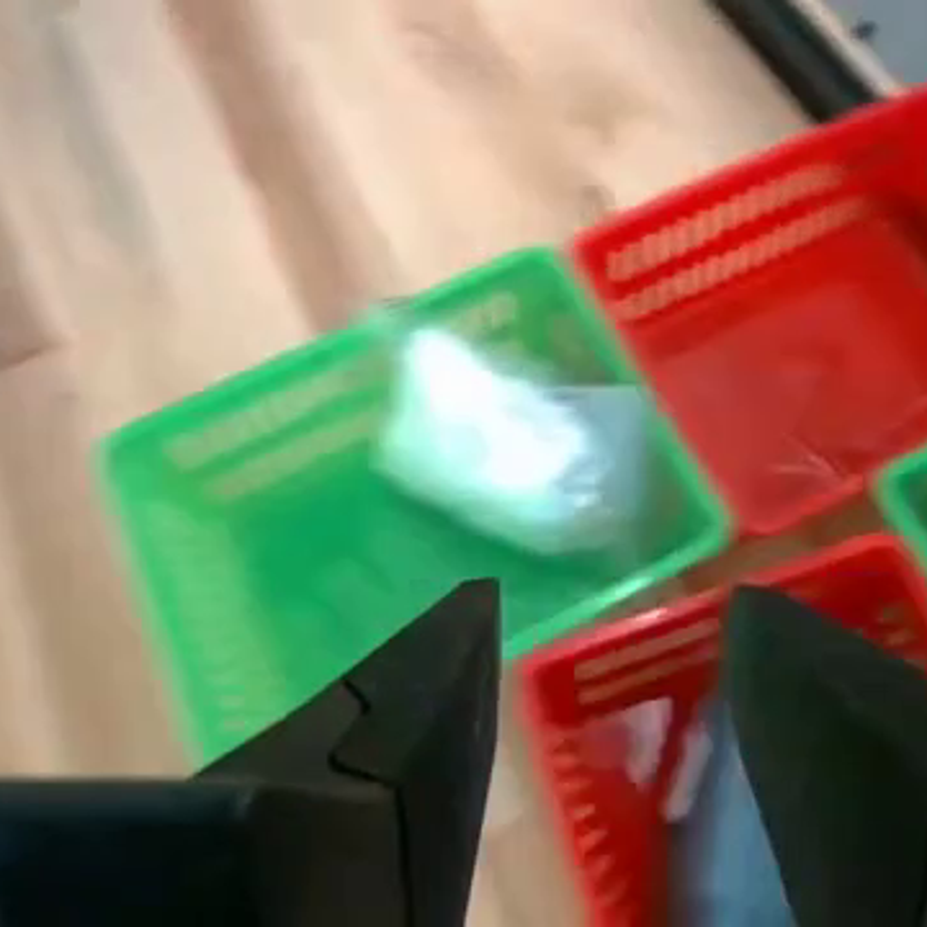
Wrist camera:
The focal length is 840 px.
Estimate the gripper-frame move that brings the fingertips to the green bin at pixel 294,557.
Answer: left: 94 millimetres, down: 75 millimetres, forward: 164 millimetres
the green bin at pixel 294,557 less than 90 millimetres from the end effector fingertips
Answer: no
